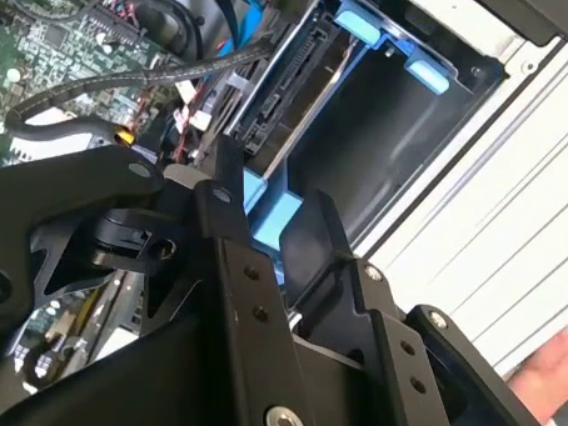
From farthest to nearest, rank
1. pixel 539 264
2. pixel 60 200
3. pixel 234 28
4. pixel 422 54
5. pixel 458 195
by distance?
pixel 539 264, pixel 458 195, pixel 234 28, pixel 422 54, pixel 60 200

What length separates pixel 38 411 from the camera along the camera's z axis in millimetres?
58

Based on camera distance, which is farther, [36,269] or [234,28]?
[234,28]

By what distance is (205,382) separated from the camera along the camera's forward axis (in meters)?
0.075

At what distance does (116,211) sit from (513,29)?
0.448 ft

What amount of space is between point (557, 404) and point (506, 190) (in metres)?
0.392

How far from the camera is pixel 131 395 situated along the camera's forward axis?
0.219ft

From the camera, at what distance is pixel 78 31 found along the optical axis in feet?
0.969

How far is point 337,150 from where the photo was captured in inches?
11.14

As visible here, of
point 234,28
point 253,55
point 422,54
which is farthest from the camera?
point 234,28

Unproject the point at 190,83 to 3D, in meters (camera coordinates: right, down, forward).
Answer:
(-0.050, -0.070, 0.262)

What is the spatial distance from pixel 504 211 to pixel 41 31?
347mm

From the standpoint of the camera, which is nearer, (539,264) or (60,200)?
(60,200)

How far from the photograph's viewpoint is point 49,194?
0.282 ft

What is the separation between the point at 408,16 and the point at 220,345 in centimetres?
13.7

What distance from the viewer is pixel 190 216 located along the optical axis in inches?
4.32

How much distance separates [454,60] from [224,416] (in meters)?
0.154

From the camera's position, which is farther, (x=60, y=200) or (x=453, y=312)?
(x=453, y=312)

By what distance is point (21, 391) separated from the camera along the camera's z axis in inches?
2.57

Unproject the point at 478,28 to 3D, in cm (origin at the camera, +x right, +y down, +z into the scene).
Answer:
(6.2, -5.9, 16.0)

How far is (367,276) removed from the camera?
125 mm

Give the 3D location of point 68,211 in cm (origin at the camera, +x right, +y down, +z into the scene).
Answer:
(-3.9, 0.0, 8.6)

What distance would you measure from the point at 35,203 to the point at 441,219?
0.347 metres
